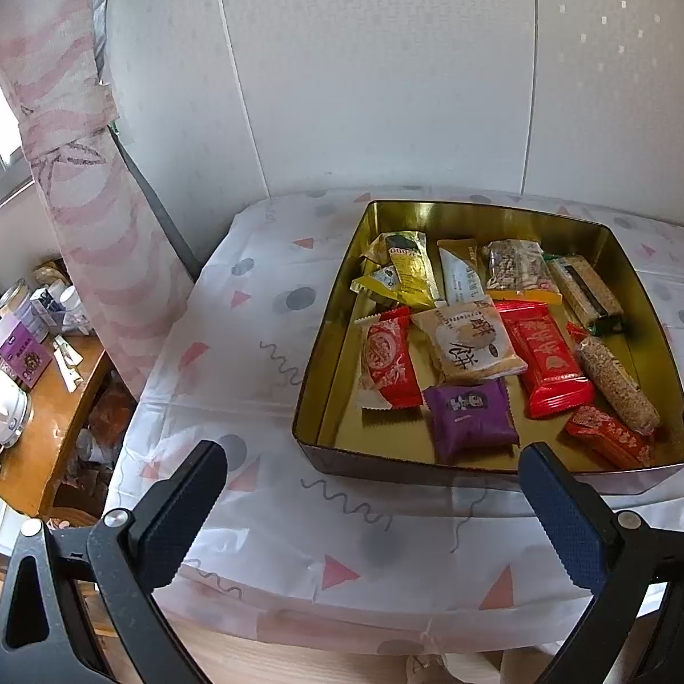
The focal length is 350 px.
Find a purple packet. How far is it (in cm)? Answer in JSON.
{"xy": [468, 415], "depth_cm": 21.8}
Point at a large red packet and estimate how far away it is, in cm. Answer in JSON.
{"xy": [546, 354], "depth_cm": 25.6}
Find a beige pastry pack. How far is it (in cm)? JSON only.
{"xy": [468, 342], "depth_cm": 26.3}
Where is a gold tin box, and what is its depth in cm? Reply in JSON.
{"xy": [489, 212], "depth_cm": 35.2}
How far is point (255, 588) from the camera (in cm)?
18.2
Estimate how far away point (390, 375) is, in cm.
26.4
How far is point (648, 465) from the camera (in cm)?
18.5
